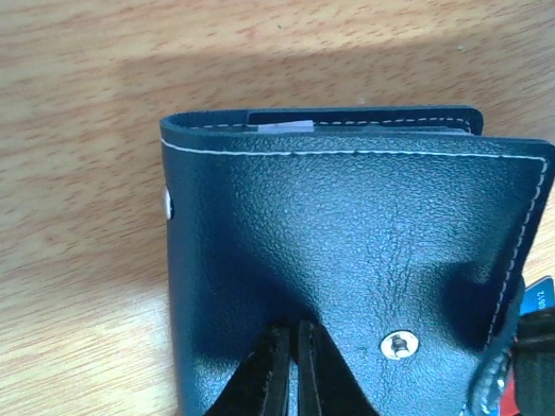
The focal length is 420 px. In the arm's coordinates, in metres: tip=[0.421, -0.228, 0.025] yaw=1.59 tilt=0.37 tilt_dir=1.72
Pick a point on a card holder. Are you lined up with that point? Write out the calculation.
Card holder: at (371, 223)
Going straight down, the gripper lands at: (293, 345)
Offset right in the picture ≈ 0.015 m
Offset up in the picture ≈ 0.032 m
Picture right, in the arm's axes = (cos(yaw), sin(yaw)) = (cos(1.59), sin(1.59)) = (-0.019, 1.000)
Picture up, in the arm's axes = (-sin(yaw), cos(yaw)) = (-1.000, -0.019)
Move = offset right * picture right + offset up * picture up = 0.015 * (-0.019, 1.000) + 0.032 * (-1.000, -0.019) = (-0.032, 0.014) m
Target = tip + move = (0.421, -0.228) + (-0.032, 0.014) = (0.389, -0.214) m
Distance to move = sqrt((-0.032)^2 + 0.014^2) = 0.035 m
Lined up (within 0.02 m)? 0.035 >= 0.02, so no
